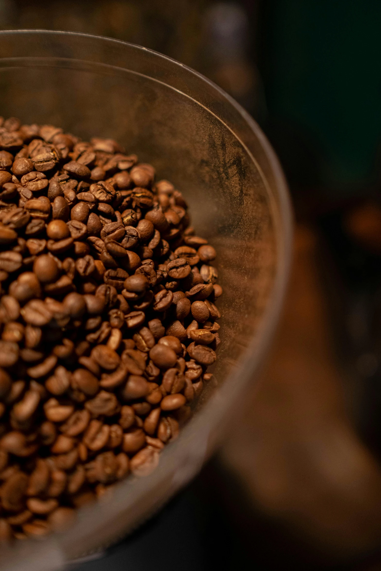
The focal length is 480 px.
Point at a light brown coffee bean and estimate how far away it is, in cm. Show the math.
Position in the image: (39, 478)
Opposite edges: (32, 495), (44, 460)
Size in the image = √((44 − 32)² + (495 − 460)²) = 37 px
Physical size ≈ 1.0 cm
Depth = focal length × physical size ÷ size in the image = 480 × 1.0 ÷ 37 = 13.0 cm
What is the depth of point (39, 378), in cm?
14.5
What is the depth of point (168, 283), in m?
0.175
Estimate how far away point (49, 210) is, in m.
0.162
